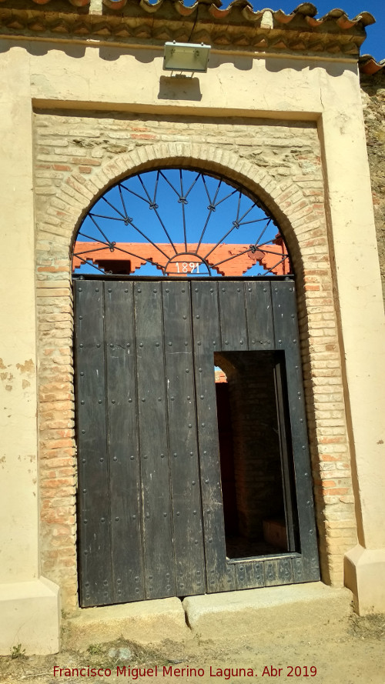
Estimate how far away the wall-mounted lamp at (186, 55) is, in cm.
428.1
